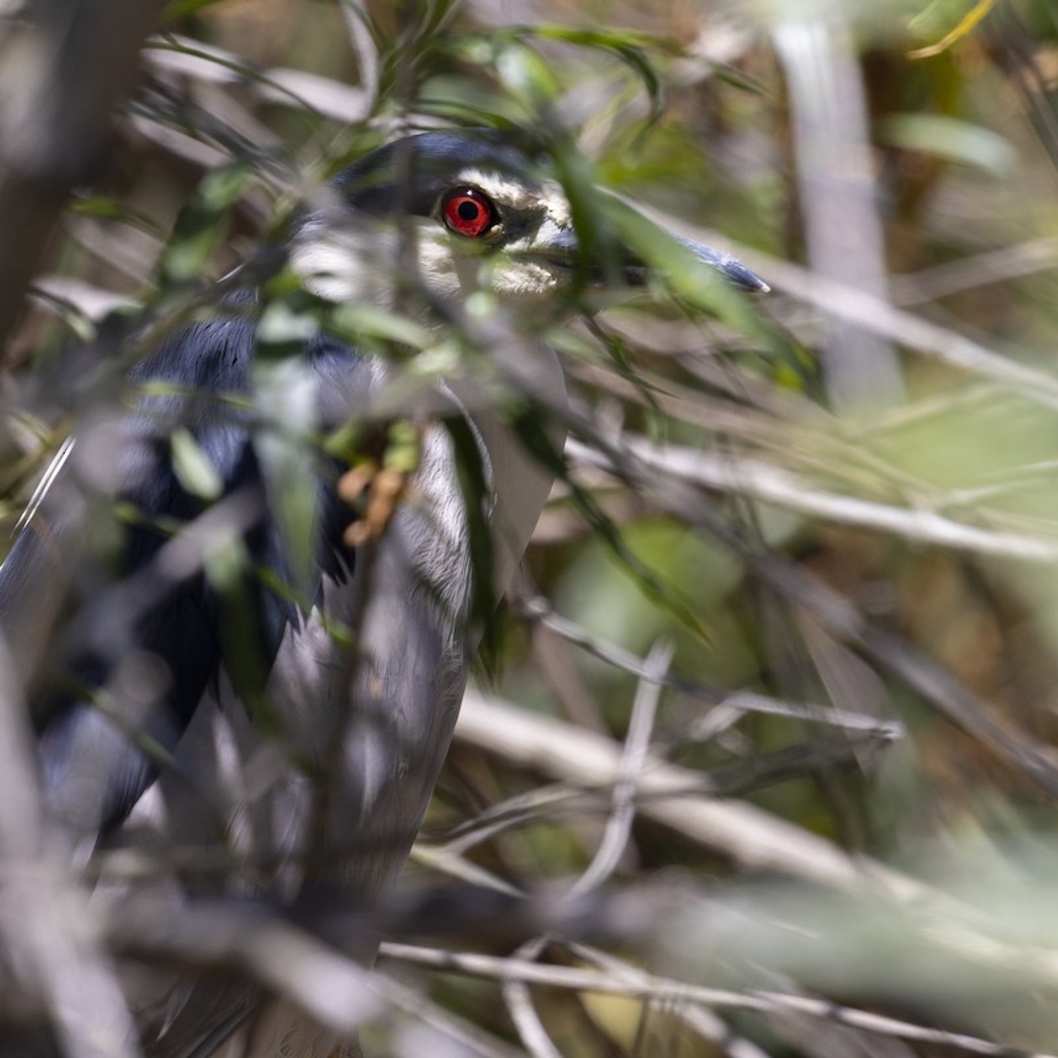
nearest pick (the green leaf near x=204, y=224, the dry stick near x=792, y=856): The green leaf
